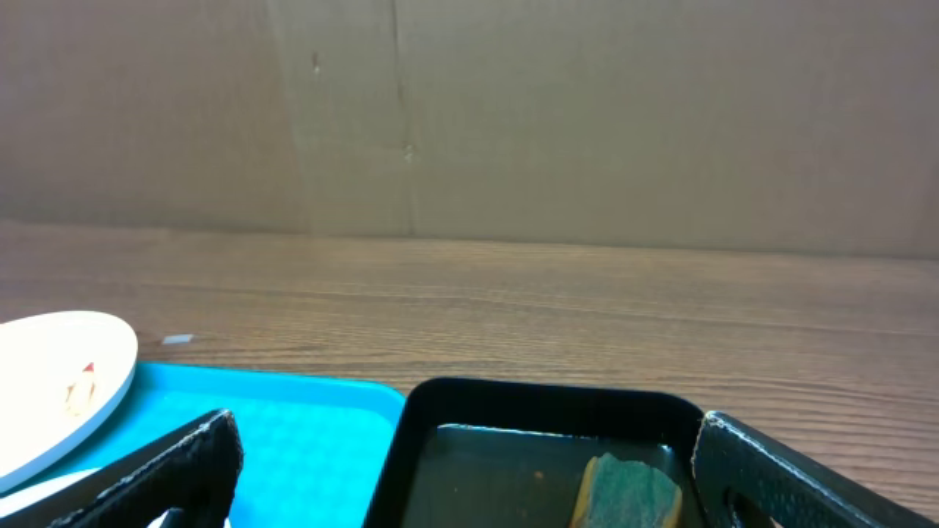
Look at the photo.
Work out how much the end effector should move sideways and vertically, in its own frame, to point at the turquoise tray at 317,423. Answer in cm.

11.0 cm left and 18.2 cm down

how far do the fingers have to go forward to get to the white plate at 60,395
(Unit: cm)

roughly 21.4 cm

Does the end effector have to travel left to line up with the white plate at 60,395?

yep

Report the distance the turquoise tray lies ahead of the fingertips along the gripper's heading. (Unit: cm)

roughly 19.6 cm

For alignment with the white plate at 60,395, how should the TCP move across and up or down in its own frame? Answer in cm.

31.4 cm left and 17.4 cm down

